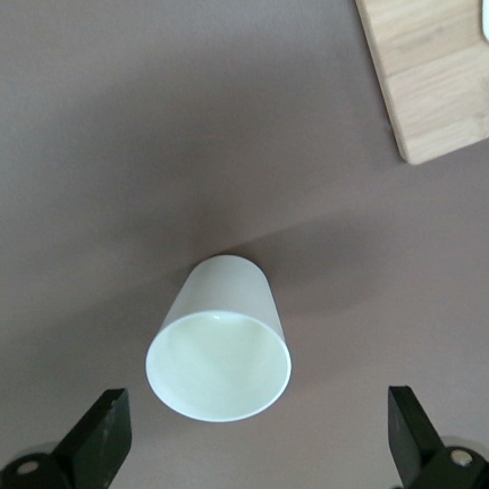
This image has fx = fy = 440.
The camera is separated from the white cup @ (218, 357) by 27.9 cm.
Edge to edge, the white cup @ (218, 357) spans 7.4 cm.
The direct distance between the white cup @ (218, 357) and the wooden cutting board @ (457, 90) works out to 21.4 cm.
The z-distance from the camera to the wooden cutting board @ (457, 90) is 24.4 cm.
